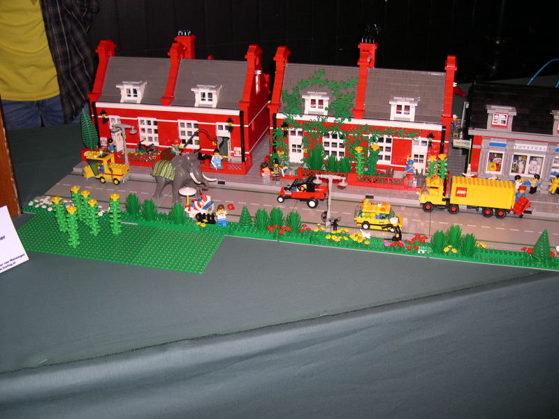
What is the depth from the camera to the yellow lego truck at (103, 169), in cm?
129.5
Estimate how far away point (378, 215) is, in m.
1.08
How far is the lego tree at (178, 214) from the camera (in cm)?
112.5
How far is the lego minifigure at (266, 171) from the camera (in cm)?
126.7
